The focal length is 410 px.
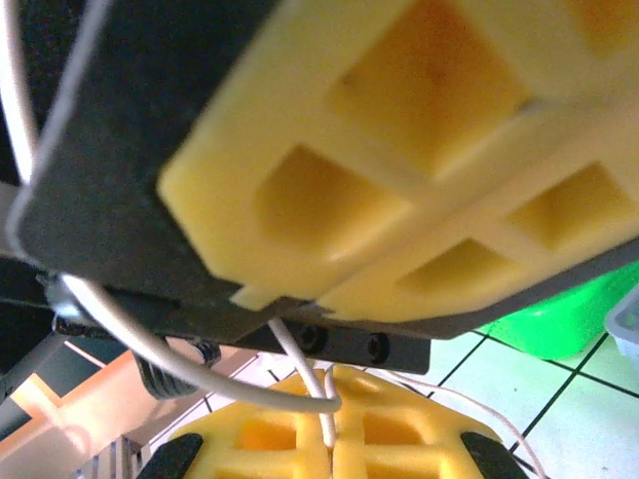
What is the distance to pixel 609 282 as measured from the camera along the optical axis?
317 mm

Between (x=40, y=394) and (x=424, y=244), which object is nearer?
(x=424, y=244)

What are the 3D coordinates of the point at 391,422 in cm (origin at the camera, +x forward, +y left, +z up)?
(7.1, -1.3, -3.2)

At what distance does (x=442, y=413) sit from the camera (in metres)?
0.069

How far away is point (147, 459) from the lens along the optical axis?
1.925 ft

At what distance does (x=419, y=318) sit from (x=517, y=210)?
0.063 feet

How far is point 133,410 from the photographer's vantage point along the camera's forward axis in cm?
65.6

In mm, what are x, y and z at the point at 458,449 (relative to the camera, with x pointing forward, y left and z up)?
(59, -20, -31)

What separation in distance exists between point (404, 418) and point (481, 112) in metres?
0.059

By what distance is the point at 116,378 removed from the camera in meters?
0.639

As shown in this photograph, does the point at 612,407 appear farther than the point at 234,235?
Yes

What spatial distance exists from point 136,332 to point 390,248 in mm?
27

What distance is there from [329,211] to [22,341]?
0.150 metres

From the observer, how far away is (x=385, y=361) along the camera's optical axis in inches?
3.07

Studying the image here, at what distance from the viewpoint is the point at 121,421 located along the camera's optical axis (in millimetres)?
650

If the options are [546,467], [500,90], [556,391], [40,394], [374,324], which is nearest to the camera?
[500,90]

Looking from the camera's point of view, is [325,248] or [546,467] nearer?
[325,248]

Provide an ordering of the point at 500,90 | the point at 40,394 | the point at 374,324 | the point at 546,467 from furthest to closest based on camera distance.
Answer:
the point at 40,394, the point at 546,467, the point at 374,324, the point at 500,90

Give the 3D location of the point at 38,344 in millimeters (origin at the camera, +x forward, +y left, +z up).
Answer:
(141, 99, -37)

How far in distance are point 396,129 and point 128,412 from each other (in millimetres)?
759

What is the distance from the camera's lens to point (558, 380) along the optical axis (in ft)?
1.195

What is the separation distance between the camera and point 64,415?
612mm

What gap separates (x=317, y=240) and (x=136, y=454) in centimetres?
72.4
